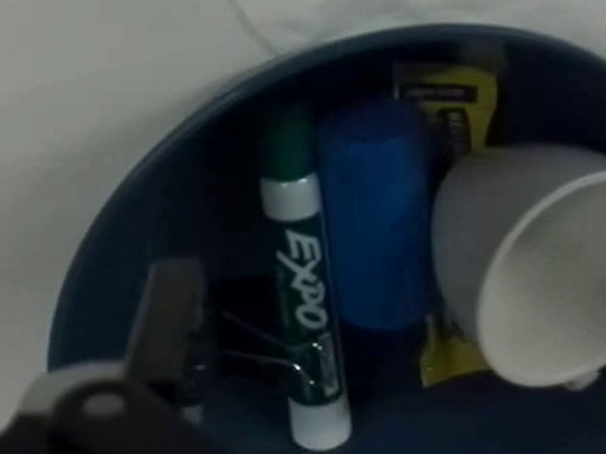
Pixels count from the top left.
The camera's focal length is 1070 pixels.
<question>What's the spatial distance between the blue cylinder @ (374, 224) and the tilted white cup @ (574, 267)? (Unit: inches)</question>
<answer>About 2.2 inches.</answer>
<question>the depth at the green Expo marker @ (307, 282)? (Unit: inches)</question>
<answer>About 12.1 inches.</answer>
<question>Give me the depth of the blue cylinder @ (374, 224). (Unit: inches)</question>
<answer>About 11.8 inches.</answer>
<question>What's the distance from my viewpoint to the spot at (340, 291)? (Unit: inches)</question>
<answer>About 12.6 inches.</answer>
